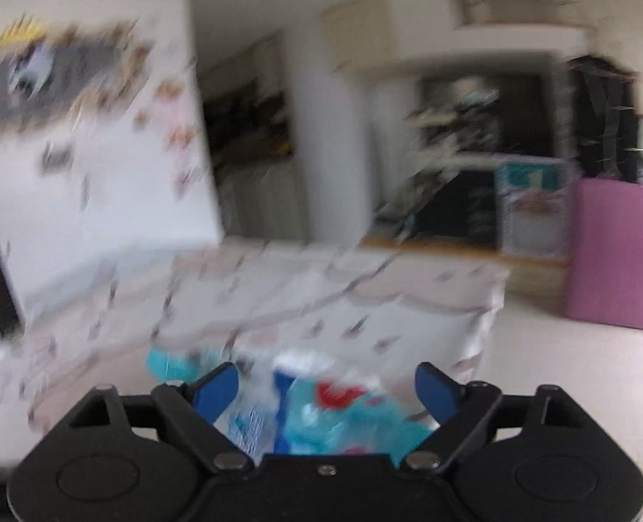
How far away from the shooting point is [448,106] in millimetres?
1857

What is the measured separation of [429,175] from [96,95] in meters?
1.93

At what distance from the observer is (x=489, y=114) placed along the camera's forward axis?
1749 mm

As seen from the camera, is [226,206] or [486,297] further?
[226,206]

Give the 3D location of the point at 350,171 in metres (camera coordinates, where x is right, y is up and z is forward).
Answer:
(0.210, 0.665, 2.351)

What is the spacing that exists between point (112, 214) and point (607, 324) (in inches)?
98.33

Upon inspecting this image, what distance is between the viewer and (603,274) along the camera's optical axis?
1.24 m

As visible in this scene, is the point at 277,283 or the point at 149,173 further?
the point at 149,173

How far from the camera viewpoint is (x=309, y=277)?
1.839 ft

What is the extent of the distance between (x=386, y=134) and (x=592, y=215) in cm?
170.0

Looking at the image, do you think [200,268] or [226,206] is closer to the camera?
[200,268]

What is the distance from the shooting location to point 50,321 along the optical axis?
54.5 cm

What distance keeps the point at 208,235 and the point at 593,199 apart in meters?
1.93

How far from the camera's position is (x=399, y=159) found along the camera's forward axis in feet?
8.17

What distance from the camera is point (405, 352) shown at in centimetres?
32.2

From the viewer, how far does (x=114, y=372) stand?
0.36 metres

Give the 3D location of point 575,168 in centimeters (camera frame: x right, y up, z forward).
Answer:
(136.5, 53.6, 133.7)
